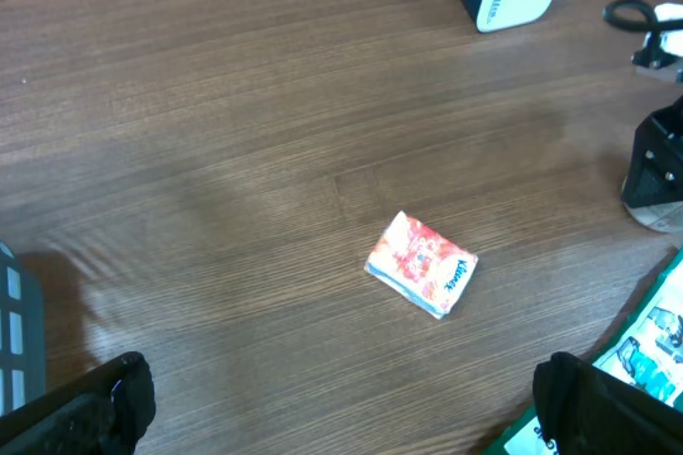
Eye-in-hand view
Report fingertip-to-small red-and-white tissue packet located at (420, 263) range. Measure in mm. Tell me briefly.
=> 228 mm from the fingertips.
